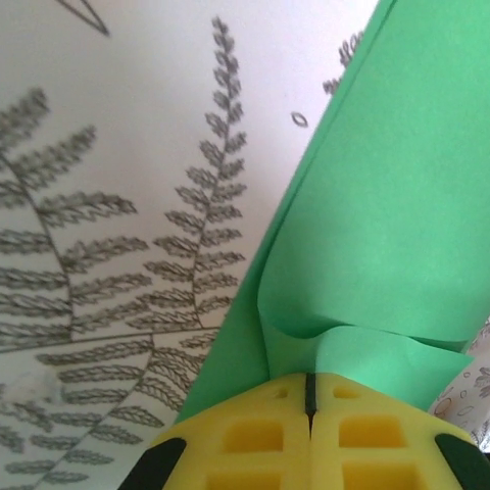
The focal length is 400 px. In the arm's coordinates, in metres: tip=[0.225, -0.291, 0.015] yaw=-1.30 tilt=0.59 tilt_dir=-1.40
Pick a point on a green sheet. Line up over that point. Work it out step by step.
Green sheet: at (473, 107)
Going straight down, the gripper lands at: (304, 384)
Error right in the picture ≈ 0.044 m
Error up in the picture ≈ 0.060 m
Picture right, in the arm's axes = (cos(yaw), sin(yaw)) = (cos(-1.30), sin(-1.30)) = (0.267, -0.964)
Picture up, in the arm's axes = (-sin(yaw), cos(yaw)) = (0.964, 0.267)
Move = error right · picture right + error up · picture up = 0.044 · (0.267, -0.964) + 0.060 · (0.964, 0.267) = (0.070, -0.026) m
New position = tip + move = (0.225, -0.291) + (0.070, -0.026) = (0.295, -0.317) m
Length of the move = √(0.070² + (-0.026)²) = 0.075 m
Lined up before the move (within 0.02 m)? 0.075 ≥ 0.02, so no
